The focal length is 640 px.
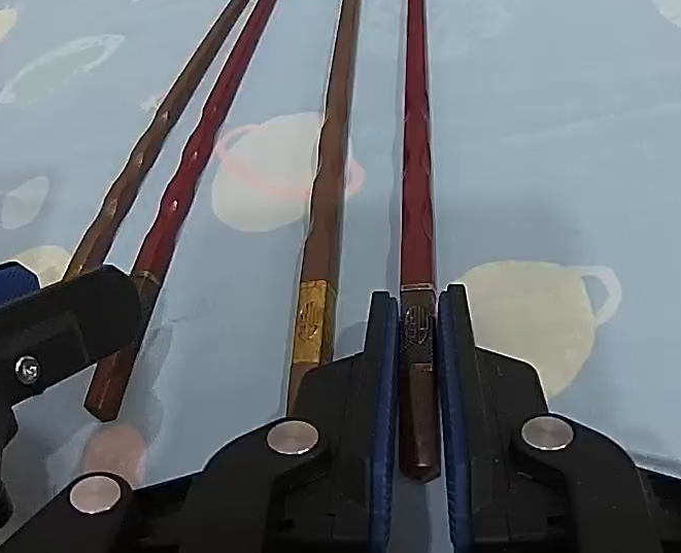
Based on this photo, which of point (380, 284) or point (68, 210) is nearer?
point (380, 284)

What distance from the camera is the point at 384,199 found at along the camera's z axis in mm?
154

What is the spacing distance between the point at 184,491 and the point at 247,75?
153 mm

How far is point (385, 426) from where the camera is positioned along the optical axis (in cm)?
8.8

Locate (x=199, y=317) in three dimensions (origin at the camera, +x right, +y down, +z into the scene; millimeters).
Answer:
(-35, 11, 155)

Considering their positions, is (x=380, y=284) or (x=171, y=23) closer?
(x=380, y=284)

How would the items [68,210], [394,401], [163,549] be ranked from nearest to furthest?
1. [163,549]
2. [394,401]
3. [68,210]

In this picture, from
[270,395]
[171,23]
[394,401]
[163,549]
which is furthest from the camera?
[171,23]

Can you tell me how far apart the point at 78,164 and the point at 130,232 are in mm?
50

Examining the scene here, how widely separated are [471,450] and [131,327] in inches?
3.31

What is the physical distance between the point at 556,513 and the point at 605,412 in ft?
0.138

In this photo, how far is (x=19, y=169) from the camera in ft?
0.743

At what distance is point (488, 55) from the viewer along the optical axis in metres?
0.167

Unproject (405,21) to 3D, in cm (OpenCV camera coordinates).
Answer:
(2.0, -8.0, 18.8)

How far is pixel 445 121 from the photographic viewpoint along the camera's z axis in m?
0.159

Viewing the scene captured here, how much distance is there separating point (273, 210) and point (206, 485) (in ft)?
0.325

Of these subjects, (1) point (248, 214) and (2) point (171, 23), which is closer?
(1) point (248, 214)

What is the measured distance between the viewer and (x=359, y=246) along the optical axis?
149 mm

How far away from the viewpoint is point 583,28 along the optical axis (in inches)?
6.26

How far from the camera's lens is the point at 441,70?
170 millimetres

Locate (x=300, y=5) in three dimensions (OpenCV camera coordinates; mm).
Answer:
(-16, -95, 213)

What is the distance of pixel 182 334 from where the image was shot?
155 millimetres

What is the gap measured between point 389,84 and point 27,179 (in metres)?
0.142
